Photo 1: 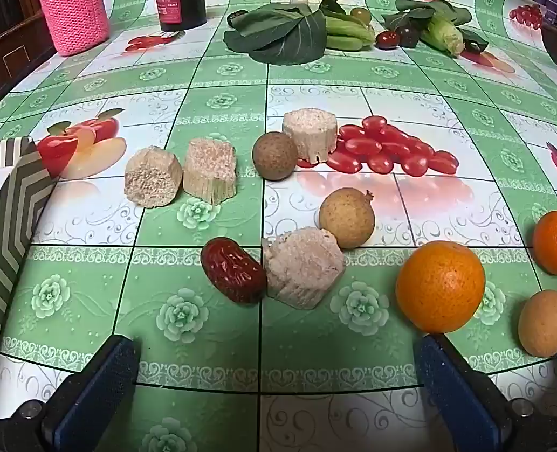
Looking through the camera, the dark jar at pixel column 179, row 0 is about 30 cm away.
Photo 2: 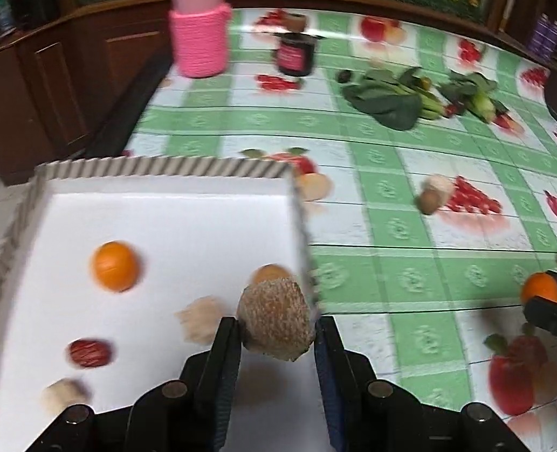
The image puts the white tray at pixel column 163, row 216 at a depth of 26 cm.
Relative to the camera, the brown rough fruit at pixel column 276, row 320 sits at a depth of 11 cm.
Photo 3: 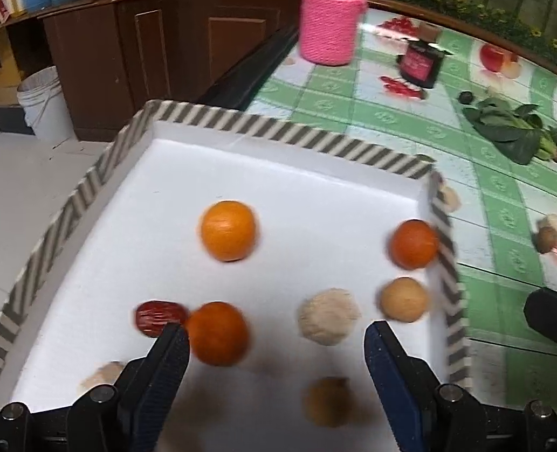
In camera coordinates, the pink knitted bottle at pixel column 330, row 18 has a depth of 36 cm.
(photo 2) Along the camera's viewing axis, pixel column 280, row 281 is 12 cm out.
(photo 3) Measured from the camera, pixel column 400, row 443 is 7 cm away.
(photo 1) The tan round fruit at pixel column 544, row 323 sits 9 cm from the camera.
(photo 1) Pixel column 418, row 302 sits 10 cm from the camera.
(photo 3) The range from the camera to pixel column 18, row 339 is 12 cm.
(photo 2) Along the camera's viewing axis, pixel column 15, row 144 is 114 cm out.
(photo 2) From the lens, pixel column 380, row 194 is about 31 cm away.
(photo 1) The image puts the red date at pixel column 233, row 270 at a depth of 12 cm.
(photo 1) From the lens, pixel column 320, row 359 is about 11 cm away.
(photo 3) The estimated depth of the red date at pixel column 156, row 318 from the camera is 15 cm.
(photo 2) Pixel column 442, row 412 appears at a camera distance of 7 cm.
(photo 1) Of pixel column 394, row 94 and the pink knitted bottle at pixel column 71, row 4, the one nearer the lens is pixel column 394, row 94.
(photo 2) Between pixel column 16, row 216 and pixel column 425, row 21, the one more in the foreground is pixel column 16, row 216.
